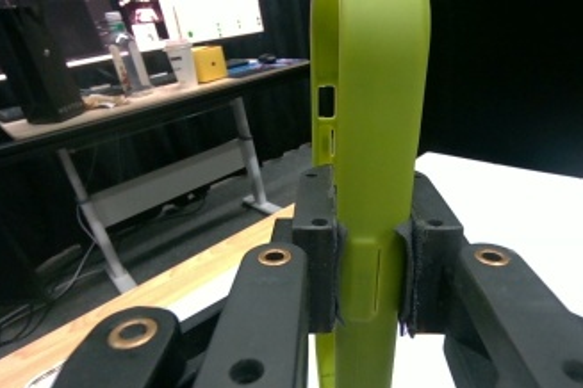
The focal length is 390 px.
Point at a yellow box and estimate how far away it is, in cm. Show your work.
Position in the image: (207, 61)
Opposite edges: (195, 66), (223, 60)
Span in pixels = √((223 − 195)² + (66 − 60)²) = 29 px
True span ≈ 9.8 cm
Depth = focal length × true span / span in pixels = 390 × 9.8 / 29 = 131.8 cm
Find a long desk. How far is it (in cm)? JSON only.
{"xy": [154, 102], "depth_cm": 111.5}
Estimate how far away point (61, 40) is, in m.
1.349
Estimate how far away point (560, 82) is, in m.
0.918
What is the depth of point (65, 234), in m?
1.810
